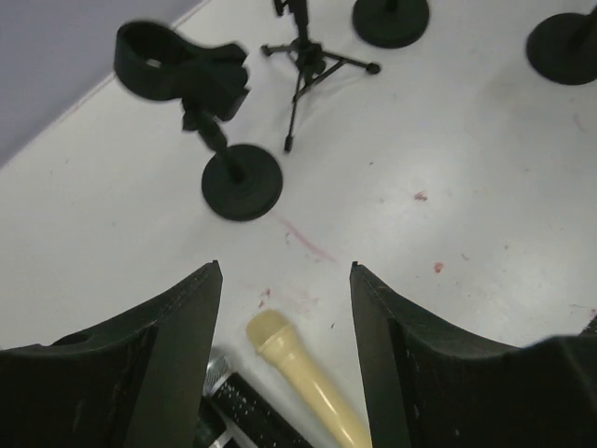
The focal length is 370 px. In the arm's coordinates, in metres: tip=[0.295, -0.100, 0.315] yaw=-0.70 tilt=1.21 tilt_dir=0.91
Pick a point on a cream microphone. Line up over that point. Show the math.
Cream microphone: at (272, 335)
Where the gripper would land: (324, 326)
Error right in the image ≈ -0.054 m
Error up in the image ≈ -0.012 m
Image right, in the arm's axes = (cos(yaw), sin(yaw)) = (cos(-0.70), sin(-0.70)) = (0.765, -0.644)
Image up, in the arm's axes = (-sin(yaw), cos(yaw)) = (0.644, 0.765)
Move = error right × image right + error up × image up = -0.054 × (0.765, -0.644) + (-0.012) × (0.644, 0.765) = (-0.049, 0.026) m
New position = tip + move = (0.295, -0.100) + (-0.049, 0.026) = (0.246, -0.074) m
Length of the move = √((-0.049)² + 0.026²) = 0.055 m
Lined up to begin with (within 0.02 m)? 0.055 ≥ 0.02, so no
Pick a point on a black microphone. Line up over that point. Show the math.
Black microphone: at (241, 403)
Where the gripper would land: (324, 326)
Error right in the image ≈ -0.090 m
Error up in the image ≈ -0.081 m
Image right, in the arm's axes = (cos(yaw), sin(yaw)) = (cos(-0.70), sin(-0.70)) = (0.765, -0.644)
Image up, in the arm's axes = (-sin(yaw), cos(yaw)) = (0.644, 0.765)
Move = error right × image right + error up × image up = -0.090 × (0.765, -0.644) + (-0.081) × (0.644, 0.765) = (-0.121, -0.004) m
New position = tip + move = (0.295, -0.100) + (-0.121, -0.004) = (0.174, -0.104) m
Length of the move = √((-0.121)² + (-0.004)²) = 0.121 m
Lined up to begin with (within 0.02 m)? 0.121 ≥ 0.02, so no
